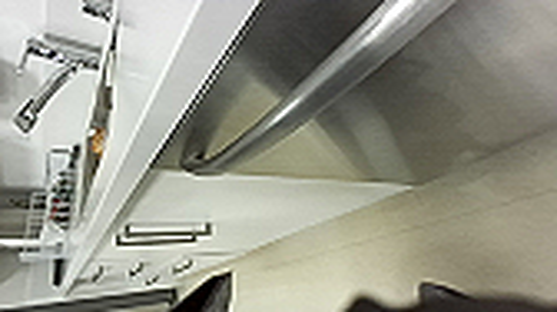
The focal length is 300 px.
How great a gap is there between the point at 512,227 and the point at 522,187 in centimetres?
10.1

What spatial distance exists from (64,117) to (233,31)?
143.3 centimetres

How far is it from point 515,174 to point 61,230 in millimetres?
1782

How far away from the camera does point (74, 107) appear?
1.28m

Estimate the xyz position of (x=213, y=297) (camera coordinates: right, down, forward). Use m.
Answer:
(-0.023, 0.050, 0.106)

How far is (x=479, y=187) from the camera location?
799mm

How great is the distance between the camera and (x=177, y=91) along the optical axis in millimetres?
267

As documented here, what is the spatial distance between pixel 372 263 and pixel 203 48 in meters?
1.00

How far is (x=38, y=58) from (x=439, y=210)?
1391 mm

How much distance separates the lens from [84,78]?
1.14 meters

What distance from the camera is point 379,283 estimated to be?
100.3 cm

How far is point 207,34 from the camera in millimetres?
217

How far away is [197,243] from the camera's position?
1132 millimetres

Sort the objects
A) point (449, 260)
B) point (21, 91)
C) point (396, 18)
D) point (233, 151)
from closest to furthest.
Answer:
point (396, 18), point (233, 151), point (449, 260), point (21, 91)

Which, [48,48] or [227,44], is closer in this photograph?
[227,44]

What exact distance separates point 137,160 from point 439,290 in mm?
353

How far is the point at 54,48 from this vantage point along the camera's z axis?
93.3 centimetres

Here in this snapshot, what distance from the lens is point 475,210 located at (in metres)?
0.80

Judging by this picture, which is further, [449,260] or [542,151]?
[449,260]

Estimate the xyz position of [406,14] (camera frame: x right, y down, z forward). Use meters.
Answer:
(0.072, -0.079, 0.168)

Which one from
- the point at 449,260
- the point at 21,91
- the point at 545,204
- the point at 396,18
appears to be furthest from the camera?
the point at 21,91

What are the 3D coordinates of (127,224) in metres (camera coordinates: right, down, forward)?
(-0.378, 0.173, 0.755)

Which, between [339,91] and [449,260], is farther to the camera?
[449,260]
